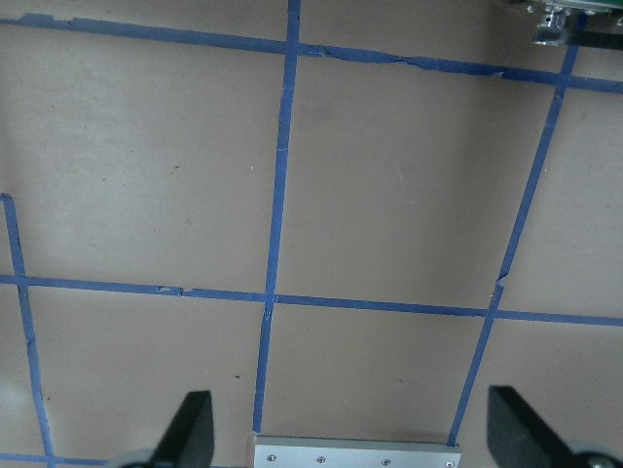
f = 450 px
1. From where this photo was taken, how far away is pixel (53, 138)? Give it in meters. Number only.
0.397
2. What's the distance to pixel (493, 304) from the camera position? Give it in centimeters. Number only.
48.5
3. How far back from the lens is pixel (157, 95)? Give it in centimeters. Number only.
38.7
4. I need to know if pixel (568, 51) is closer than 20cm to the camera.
No.
